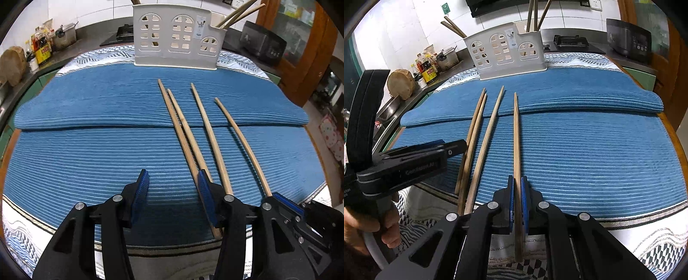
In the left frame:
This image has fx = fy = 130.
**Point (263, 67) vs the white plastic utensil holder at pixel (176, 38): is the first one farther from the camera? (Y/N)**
Y.

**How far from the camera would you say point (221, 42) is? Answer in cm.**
21.4 centimeters.

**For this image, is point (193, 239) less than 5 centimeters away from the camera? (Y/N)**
N.

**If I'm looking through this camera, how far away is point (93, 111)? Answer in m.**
0.162 meters.

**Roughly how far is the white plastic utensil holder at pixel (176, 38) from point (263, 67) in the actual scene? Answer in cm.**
66.6 centimeters.

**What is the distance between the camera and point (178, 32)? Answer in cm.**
19.2 centimeters.

